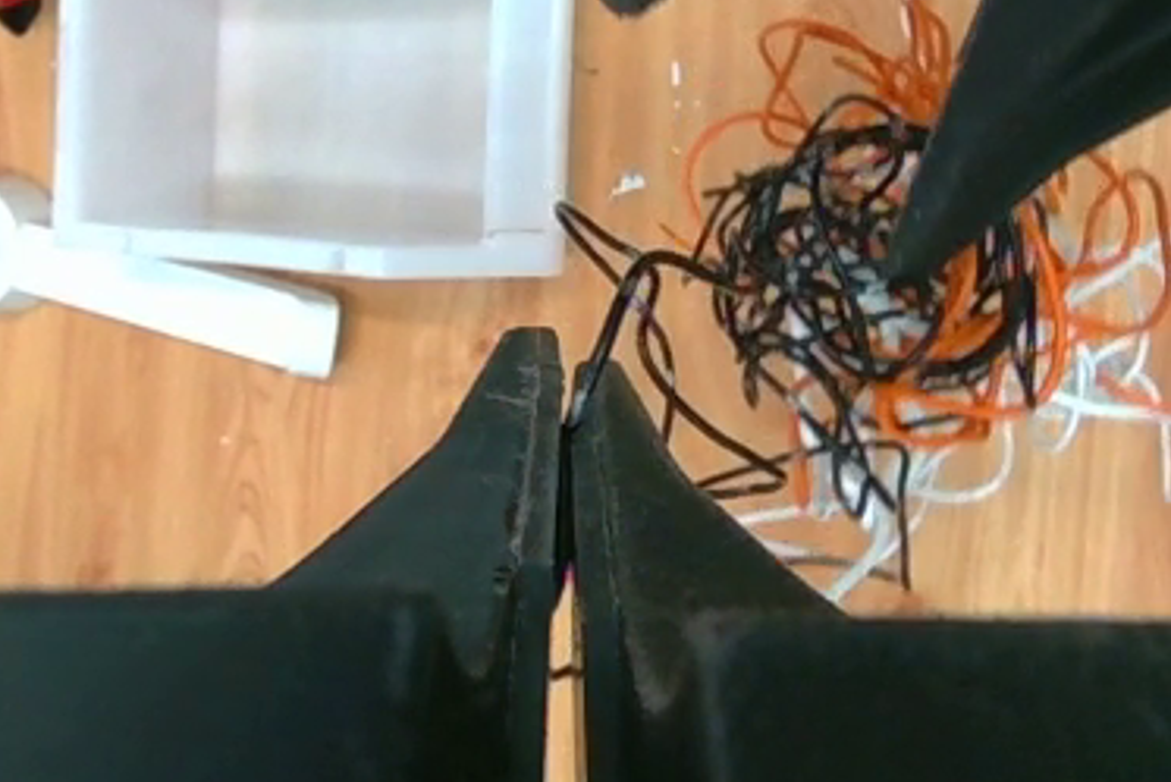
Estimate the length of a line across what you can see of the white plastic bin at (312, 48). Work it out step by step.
Real span: about 18.5 cm
Edge pixels: (60, 75), (568, 99)
Span in pixels = sqrt((568 - 60)^2 + (99 - 75)^2) = 509 px
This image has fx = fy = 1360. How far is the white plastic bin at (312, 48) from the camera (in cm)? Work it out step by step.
Depth = focal length * real span / span in pixels = 1360 * 18.5 / 509 = 49.4 cm
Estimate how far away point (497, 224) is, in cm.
45.4
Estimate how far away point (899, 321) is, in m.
0.418
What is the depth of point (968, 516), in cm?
43.8
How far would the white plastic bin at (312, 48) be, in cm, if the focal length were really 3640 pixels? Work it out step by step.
Depth = focal length * real span / span in pixels = 3640 * 18.5 / 509 = 132.3 cm
